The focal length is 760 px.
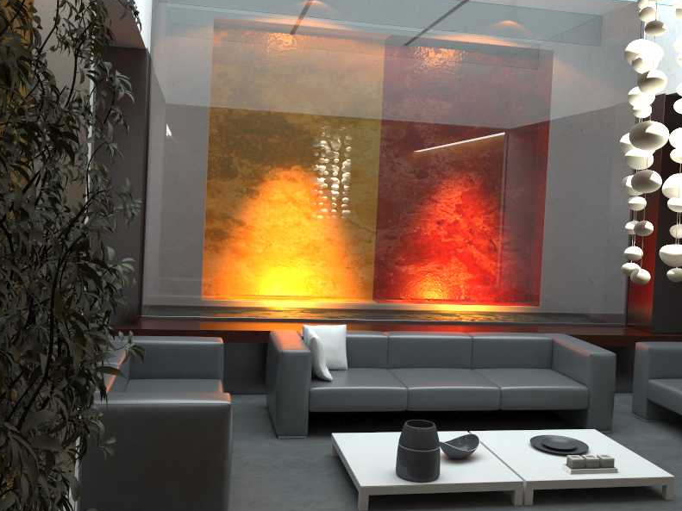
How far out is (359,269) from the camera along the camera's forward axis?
7.53 m

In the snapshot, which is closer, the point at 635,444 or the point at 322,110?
the point at 635,444

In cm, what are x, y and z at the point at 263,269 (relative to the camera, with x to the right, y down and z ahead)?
(-74, 13, 736)

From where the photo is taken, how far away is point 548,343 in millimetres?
6771

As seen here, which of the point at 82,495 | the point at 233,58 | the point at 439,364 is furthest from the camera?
the point at 233,58

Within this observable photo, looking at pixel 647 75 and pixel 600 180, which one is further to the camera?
pixel 600 180

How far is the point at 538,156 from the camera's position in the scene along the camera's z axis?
25.5 feet

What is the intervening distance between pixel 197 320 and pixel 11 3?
5673 millimetres

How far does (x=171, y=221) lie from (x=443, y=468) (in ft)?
12.0

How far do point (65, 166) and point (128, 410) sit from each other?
149cm

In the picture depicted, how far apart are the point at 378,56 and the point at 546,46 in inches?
69.6

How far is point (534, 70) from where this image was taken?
770cm

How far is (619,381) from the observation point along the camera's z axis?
7613 millimetres

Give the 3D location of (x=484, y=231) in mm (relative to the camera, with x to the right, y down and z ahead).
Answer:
(1456, -246, 7731)

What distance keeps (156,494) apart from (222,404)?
0.57 m

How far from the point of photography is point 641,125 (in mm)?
2950

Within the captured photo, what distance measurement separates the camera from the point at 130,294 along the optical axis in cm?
669

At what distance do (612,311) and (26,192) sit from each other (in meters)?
7.22

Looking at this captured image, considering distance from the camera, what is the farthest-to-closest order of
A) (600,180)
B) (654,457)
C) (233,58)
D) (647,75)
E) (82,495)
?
(600,180) > (233,58) > (654,457) > (82,495) > (647,75)

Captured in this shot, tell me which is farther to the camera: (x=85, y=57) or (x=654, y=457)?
(x=654, y=457)

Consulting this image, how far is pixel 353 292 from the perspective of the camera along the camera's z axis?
24.7 feet

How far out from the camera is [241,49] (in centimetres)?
717

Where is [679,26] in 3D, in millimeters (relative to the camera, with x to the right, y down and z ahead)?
(3301, -2233, 7268)
